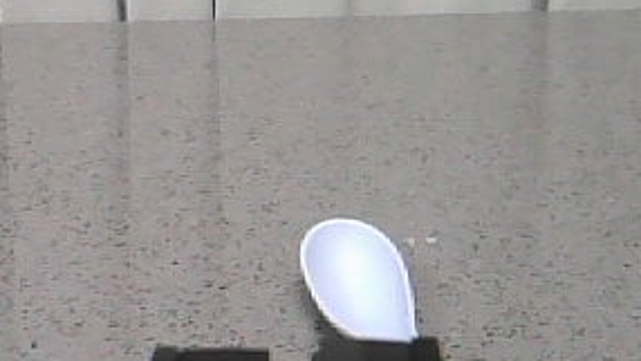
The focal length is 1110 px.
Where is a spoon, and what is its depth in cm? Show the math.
Location: (355, 274)
Endpoints: (312, 294), (406, 271)
Apparent size = √((406 − 312)² + (294 − 271)²) = 97 px
Physical size ≈ 3.4 cm
Depth = focal length × physical size ÷ apparent size = 1110 × 3.4 ÷ 97 = 38.9 cm
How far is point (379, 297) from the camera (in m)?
0.368
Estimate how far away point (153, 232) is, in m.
0.448
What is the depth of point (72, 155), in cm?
52.3
